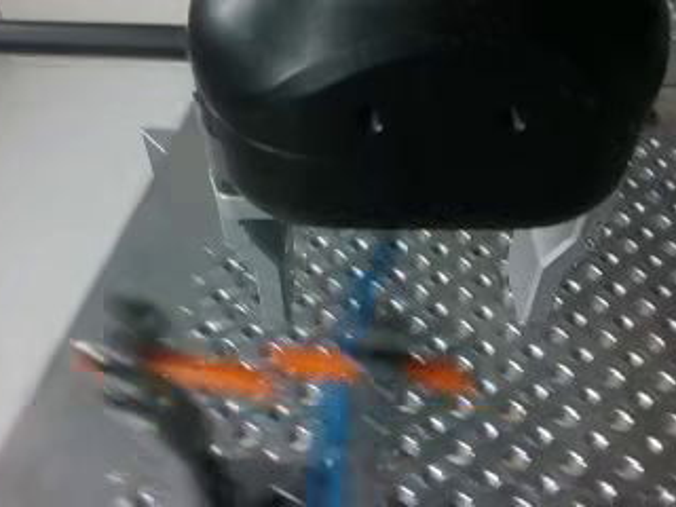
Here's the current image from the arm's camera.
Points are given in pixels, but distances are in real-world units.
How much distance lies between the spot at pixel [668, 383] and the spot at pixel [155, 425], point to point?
About 20cm.
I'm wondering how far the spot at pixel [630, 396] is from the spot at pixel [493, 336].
It's about 6cm.
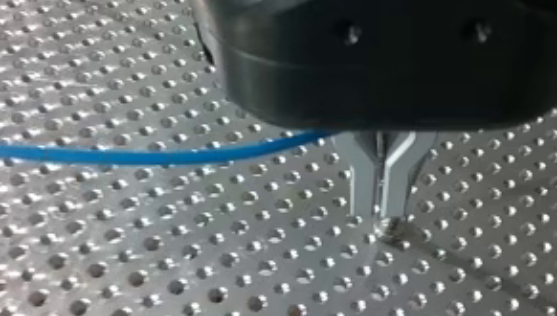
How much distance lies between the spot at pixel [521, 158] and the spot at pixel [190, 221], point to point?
About 21cm.
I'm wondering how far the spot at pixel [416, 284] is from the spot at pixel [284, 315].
It's about 7cm.
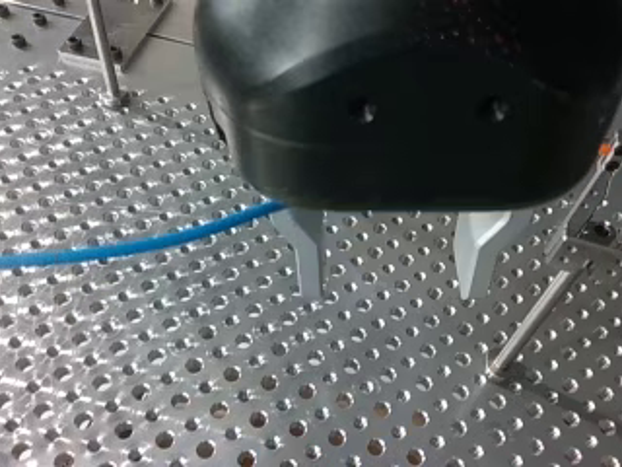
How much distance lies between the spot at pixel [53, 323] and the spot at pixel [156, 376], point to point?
About 6cm.
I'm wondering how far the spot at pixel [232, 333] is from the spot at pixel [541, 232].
It's about 21cm.
